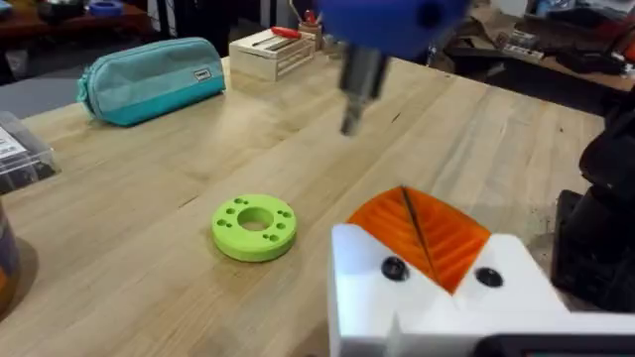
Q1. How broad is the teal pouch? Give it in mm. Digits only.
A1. 101

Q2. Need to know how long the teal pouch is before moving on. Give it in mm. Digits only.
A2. 221

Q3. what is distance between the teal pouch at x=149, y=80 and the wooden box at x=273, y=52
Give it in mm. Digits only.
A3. 243

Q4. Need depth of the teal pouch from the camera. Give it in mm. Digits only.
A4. 533

